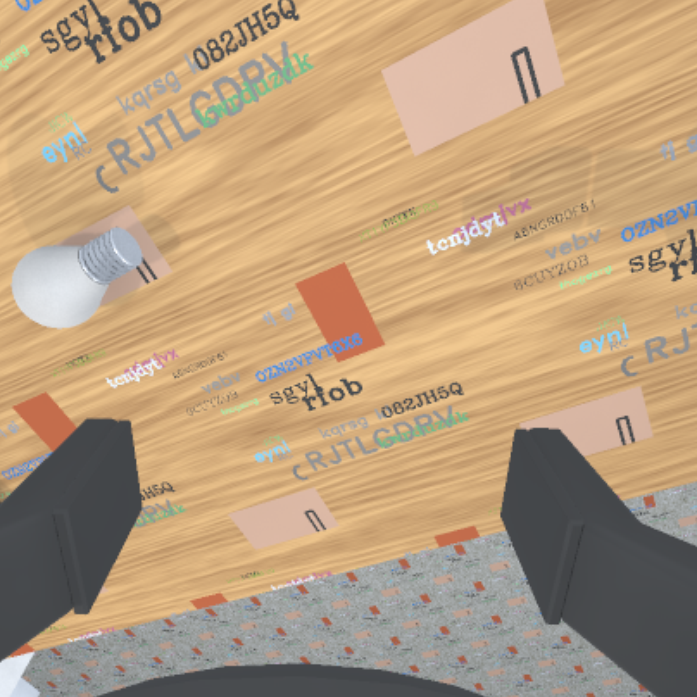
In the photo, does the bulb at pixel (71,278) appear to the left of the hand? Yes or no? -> Yes.
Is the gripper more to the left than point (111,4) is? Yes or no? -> No.
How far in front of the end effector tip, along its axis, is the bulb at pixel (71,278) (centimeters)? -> Approximately 11.4 cm.
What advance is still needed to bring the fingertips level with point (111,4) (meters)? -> Point (111,4): 0.127 m.
